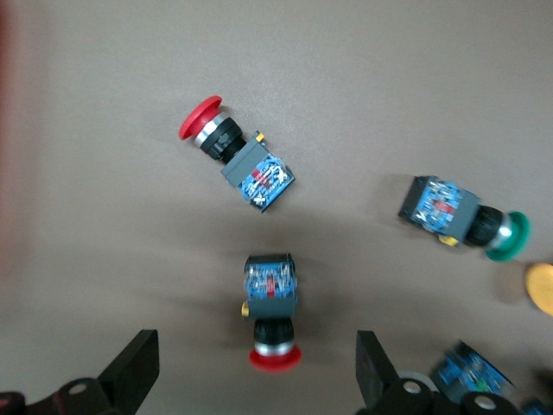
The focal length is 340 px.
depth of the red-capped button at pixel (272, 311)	23.1 cm
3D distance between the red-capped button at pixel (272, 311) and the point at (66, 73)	22.2 cm
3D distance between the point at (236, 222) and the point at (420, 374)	19.1 cm
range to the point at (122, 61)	23.5 cm
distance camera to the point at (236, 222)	25.1 cm
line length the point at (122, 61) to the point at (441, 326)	31.1 cm
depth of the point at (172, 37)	23.4 cm
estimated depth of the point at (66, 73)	23.6 cm
